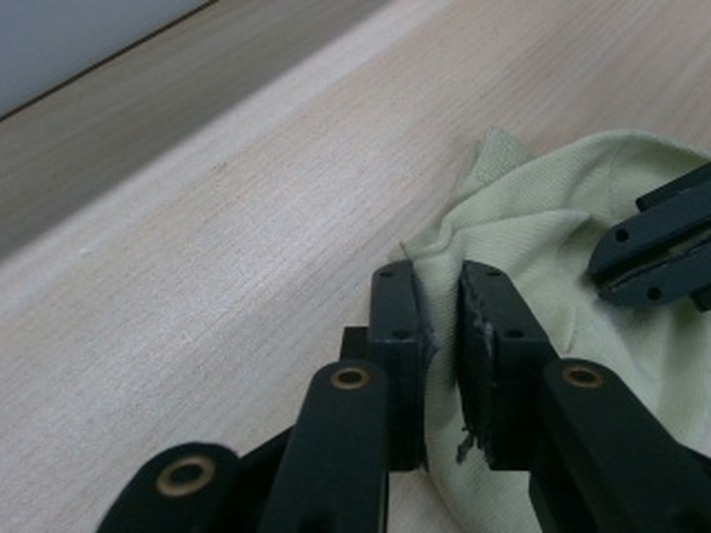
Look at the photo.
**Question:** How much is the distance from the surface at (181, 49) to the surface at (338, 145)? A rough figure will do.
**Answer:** 54 mm

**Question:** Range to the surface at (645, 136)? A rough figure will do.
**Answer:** 132 mm

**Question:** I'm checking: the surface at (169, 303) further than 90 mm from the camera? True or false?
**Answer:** True

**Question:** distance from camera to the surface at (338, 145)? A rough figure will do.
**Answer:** 143 mm

